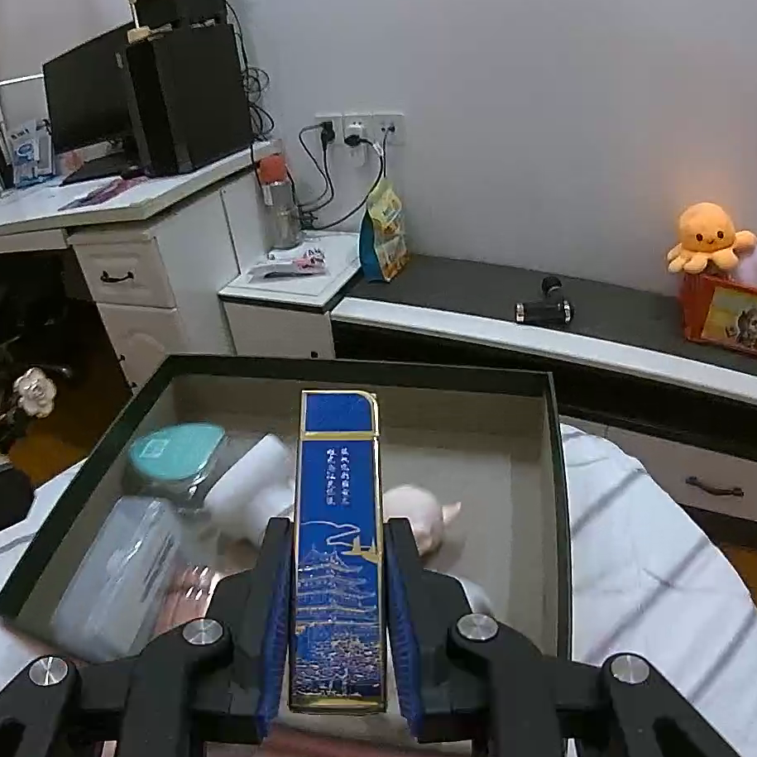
estimated depth of the blue case at pixel (338, 553)	4 in
